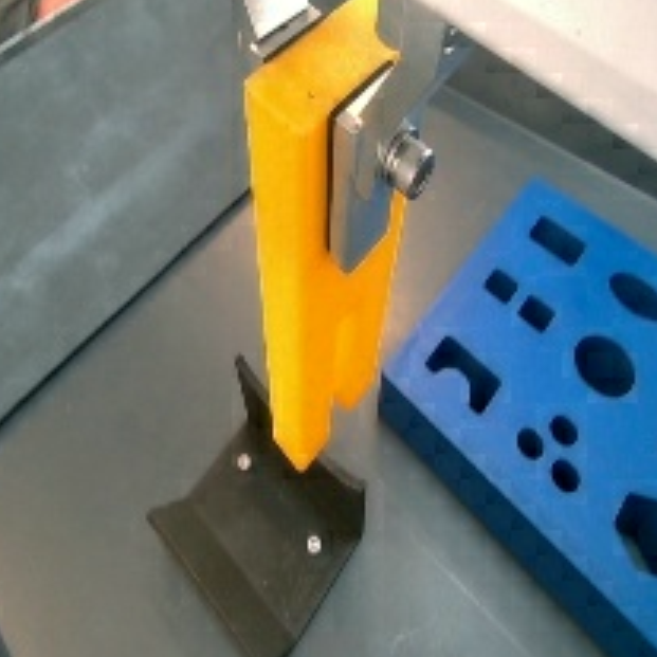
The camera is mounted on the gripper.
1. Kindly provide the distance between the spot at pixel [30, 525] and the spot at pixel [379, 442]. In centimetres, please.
29.0
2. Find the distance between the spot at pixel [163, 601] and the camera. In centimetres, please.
36.5
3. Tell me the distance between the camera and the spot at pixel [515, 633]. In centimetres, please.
35.4
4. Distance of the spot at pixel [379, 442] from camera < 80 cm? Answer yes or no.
Yes
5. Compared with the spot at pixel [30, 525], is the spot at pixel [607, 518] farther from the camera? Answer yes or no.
No
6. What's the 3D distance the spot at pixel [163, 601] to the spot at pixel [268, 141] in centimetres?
32.6
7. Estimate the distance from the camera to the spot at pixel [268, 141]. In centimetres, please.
12.1
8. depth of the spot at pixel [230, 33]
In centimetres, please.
54.6
